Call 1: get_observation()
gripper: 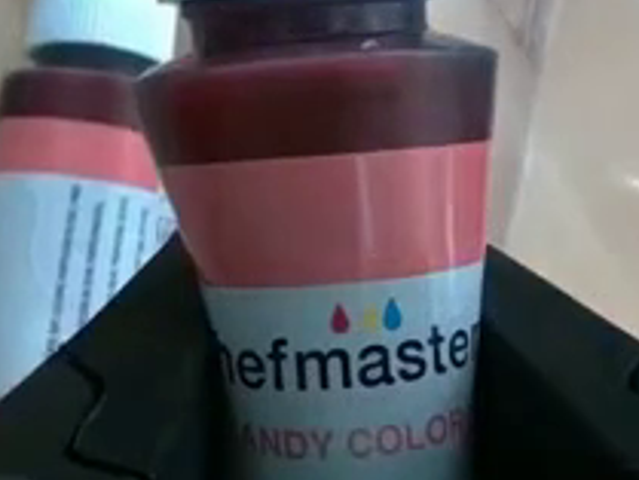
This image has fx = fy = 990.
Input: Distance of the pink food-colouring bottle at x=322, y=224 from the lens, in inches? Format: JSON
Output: {"estimate_in": 3.1}
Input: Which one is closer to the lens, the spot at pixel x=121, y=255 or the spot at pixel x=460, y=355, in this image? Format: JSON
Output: {"estimate": "spot at pixel x=460, y=355"}
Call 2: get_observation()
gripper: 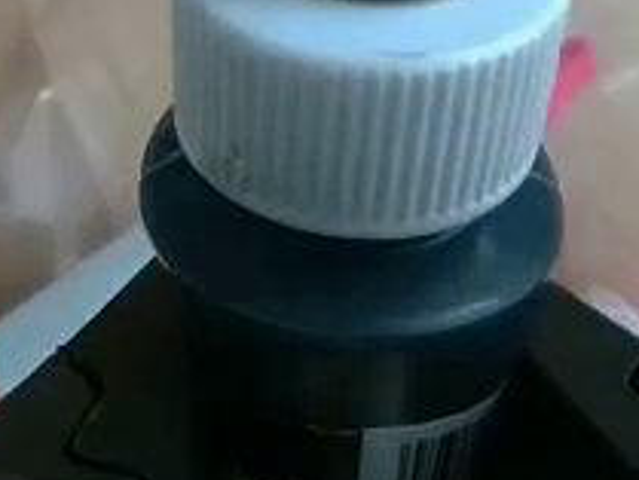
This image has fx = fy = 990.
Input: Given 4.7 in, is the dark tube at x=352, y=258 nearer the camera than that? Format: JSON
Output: {"estimate": true}
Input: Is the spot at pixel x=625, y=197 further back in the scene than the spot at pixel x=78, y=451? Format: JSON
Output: {"estimate": true}
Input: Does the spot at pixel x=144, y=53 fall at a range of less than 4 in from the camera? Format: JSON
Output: {"estimate": false}
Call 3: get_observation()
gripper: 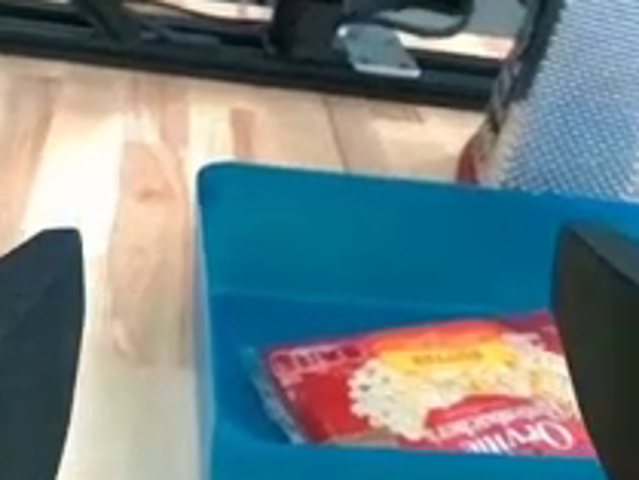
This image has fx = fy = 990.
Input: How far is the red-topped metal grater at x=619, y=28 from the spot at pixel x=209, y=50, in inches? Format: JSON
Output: {"estimate_in": 12.0}
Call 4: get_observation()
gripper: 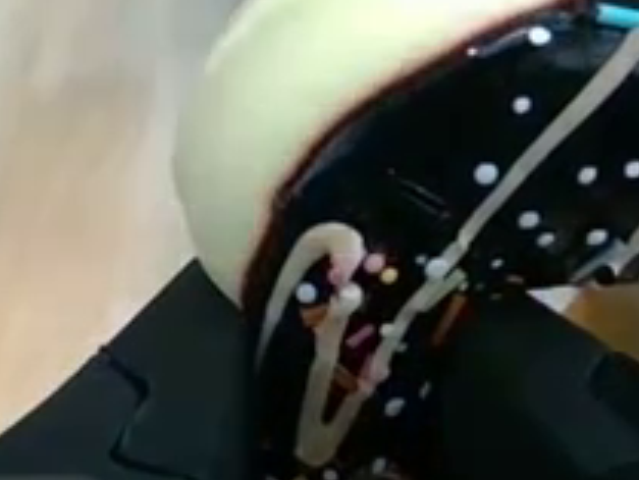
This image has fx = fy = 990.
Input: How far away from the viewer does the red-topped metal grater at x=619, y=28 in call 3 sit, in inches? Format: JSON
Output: {"estimate_in": 20.2}
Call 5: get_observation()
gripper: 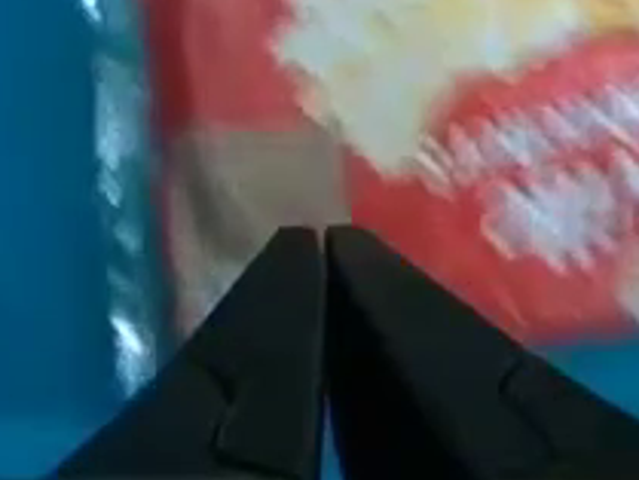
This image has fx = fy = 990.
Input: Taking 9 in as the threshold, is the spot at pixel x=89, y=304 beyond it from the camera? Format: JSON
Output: {"estimate": false}
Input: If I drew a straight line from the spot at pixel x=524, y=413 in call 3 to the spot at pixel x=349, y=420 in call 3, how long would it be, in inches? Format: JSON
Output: {"estimate_in": 3.0}
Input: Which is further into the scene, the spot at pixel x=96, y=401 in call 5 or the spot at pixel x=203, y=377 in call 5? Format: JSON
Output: {"estimate": "spot at pixel x=96, y=401 in call 5"}
